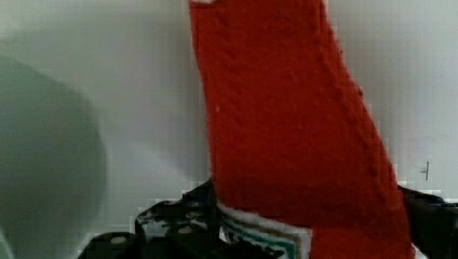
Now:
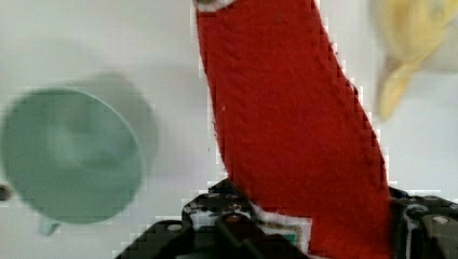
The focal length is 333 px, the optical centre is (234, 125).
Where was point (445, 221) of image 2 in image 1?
on the gripper
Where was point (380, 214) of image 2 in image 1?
on the gripper
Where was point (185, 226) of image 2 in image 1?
on the gripper
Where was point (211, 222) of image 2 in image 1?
on the gripper
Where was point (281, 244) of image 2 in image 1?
on the gripper
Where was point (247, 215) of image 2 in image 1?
on the gripper
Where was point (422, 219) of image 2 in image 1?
on the gripper
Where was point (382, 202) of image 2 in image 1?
on the gripper
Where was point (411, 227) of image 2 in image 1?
on the gripper
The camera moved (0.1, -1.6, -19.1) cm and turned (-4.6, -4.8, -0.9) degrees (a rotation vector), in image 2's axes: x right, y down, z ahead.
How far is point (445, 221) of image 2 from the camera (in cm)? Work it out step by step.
Same point in image 1: it moves with the camera, so can't triangulate
Depth ≈ 10.5 cm
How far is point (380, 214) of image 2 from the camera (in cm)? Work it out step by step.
Same point in image 1: it moves with the camera, so can't triangulate
Depth ≈ 14.5 cm
